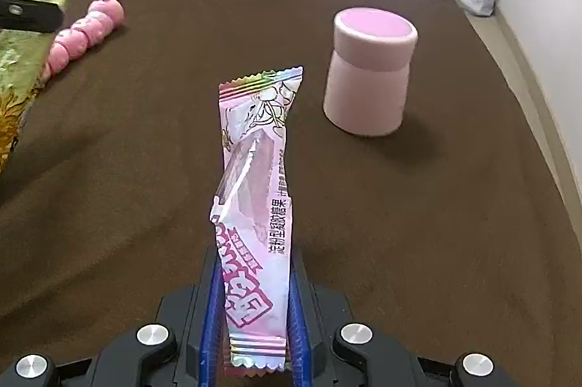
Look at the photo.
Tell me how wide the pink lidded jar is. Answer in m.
about 0.048 m
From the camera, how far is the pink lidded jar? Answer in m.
about 0.214 m
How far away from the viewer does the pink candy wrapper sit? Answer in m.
about 0.109 m
